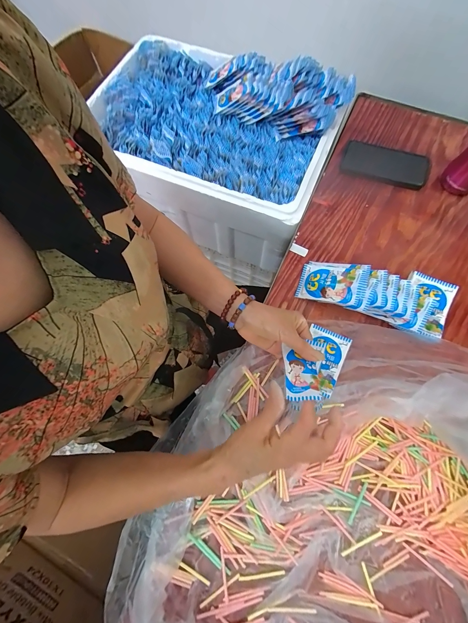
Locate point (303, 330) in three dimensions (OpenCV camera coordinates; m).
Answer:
(0.099, 0.028, 0.361)

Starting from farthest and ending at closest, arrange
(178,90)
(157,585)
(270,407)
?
(178,90) > (157,585) > (270,407)

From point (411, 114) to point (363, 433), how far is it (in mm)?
697

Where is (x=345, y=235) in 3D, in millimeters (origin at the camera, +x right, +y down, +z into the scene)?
(217, -148, 494)

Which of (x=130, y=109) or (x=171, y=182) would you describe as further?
(x=130, y=109)

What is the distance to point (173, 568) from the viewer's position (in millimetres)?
344

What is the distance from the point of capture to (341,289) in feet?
1.377

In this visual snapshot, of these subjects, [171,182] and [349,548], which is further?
[171,182]

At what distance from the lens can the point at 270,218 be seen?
49.7 centimetres

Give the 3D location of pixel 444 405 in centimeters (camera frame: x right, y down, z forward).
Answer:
(24.9, 11.1, 29.9)

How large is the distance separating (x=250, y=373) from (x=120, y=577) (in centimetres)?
29.3

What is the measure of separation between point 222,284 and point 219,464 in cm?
22.8

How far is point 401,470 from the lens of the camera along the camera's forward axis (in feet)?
1.196

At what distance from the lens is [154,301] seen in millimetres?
287

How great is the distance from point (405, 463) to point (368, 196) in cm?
48.0

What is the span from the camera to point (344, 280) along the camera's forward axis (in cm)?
42.0

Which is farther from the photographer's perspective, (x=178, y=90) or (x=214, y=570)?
(x=178, y=90)

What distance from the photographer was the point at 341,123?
1.883ft

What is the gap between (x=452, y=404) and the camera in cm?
29.4

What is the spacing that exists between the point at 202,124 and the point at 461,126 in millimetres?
569

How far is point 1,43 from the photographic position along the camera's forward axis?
157mm

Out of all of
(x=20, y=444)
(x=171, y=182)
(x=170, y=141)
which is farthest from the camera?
(x=170, y=141)

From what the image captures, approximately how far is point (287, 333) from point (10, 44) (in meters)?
0.348
